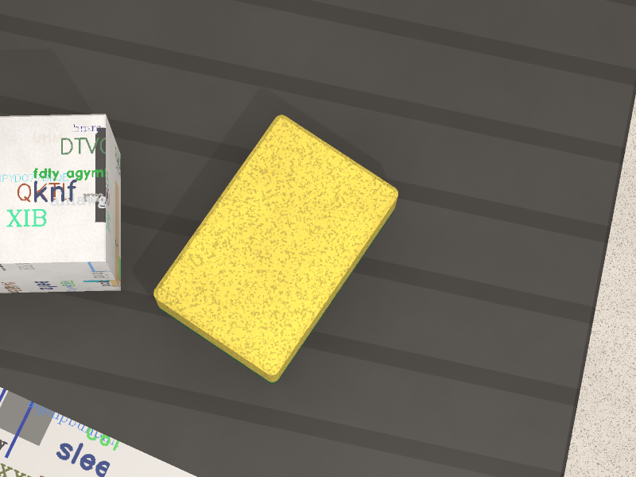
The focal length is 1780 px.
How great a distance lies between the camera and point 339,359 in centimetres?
84.5

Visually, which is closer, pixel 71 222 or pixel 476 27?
pixel 71 222

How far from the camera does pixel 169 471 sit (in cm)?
83.3

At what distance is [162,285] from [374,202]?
0.105 meters

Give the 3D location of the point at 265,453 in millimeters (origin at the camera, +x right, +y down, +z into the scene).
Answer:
(-25, 101, 836)

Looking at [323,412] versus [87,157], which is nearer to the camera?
[87,157]

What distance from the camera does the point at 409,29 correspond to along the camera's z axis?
88.0 cm

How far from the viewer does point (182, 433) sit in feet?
2.746

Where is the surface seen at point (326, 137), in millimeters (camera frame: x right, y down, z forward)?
(4, -49, 868)

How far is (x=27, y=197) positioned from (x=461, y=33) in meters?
0.236

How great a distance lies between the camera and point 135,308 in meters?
0.849

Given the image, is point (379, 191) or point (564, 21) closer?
point (379, 191)

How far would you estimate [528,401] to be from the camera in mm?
843

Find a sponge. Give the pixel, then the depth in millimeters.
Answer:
(276, 249), 821 millimeters

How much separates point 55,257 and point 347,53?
0.624 ft

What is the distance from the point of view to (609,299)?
1.679 m

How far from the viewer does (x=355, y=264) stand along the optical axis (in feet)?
2.764

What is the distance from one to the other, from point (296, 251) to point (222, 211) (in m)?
0.039
